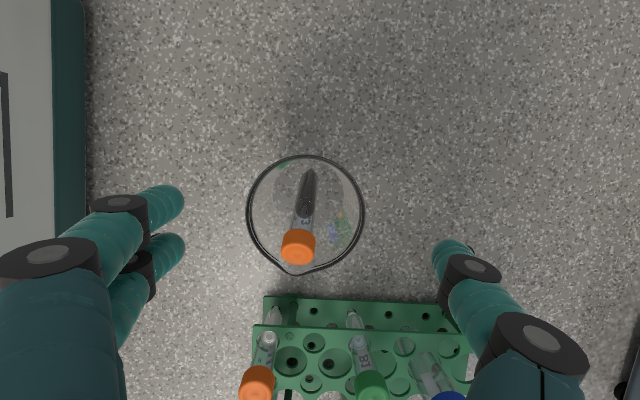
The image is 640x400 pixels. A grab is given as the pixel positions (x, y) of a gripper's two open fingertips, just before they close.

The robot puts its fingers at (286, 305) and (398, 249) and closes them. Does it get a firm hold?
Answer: No

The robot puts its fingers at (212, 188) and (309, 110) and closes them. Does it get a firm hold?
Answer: No

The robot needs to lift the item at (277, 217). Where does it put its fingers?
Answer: [[241, 200], [372, 214]]

